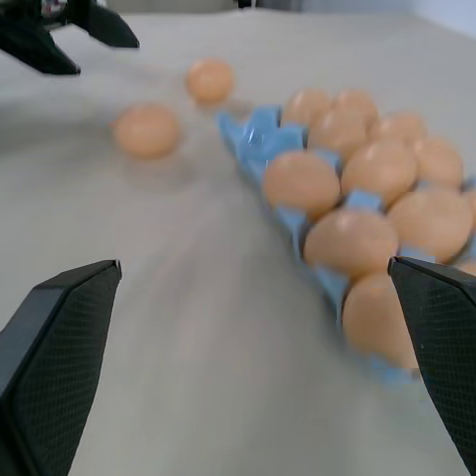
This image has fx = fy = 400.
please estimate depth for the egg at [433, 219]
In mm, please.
205 millimetres
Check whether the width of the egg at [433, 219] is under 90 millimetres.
Yes
